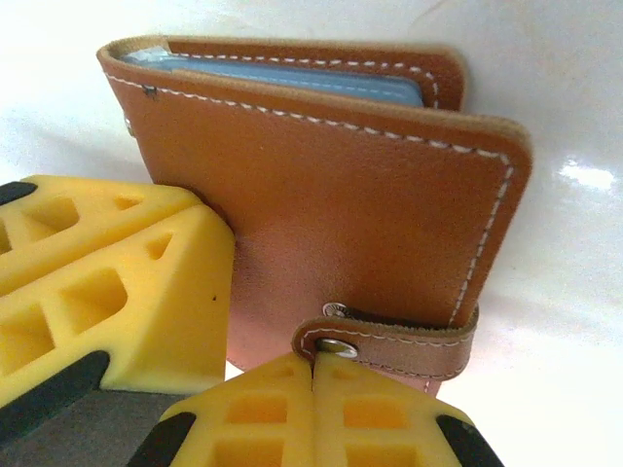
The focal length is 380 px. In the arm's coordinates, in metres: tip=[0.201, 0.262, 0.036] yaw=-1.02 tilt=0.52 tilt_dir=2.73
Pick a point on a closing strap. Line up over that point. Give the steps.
Closing strap: at (389, 341)
Where the gripper would land: (350, 298)
Gap right in the picture: about 0.015 m
Gap up in the picture: about 0.021 m (measured in the arm's xy plane; from this camera angle, the point appears below the landing spot)
Picture right, in the arm's axes = (cos(yaw), sin(yaw)) = (cos(-1.02), sin(-1.02)) = (0.523, -0.852)
Picture up, in the arm's axes = (-sin(yaw), cos(yaw)) = (0.852, 0.523)
Move = gap right * picture right + gap up * picture up = 0.015 * (0.523, -0.852) + 0.021 * (0.852, 0.523) = (0.026, -0.002) m
Target = tip + move = (0.201, 0.262) + (0.026, -0.002) = (0.227, 0.260) m
Distance to move = sqrt(0.026^2 + (-0.002)^2) = 0.026 m
Lined up before moving (within 0.02 m)? 0.026 >= 0.02, so no
